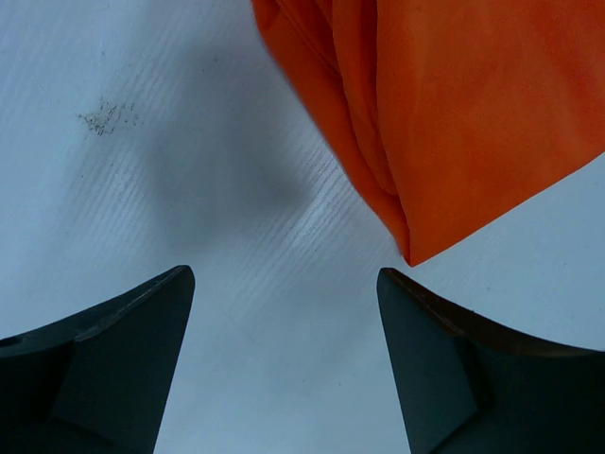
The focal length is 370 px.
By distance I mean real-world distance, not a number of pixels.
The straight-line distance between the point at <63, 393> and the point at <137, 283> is 13.0 cm.
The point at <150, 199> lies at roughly 17.7 cm from the camera.
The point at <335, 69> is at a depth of 16.2 cm.
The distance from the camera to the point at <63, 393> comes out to 6.8 cm.
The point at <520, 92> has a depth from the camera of 16.6 cm.
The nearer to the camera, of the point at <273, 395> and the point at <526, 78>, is the point at <526, 78>.
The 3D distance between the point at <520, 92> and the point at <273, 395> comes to 22.0 cm.
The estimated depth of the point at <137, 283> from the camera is 19.2 cm.
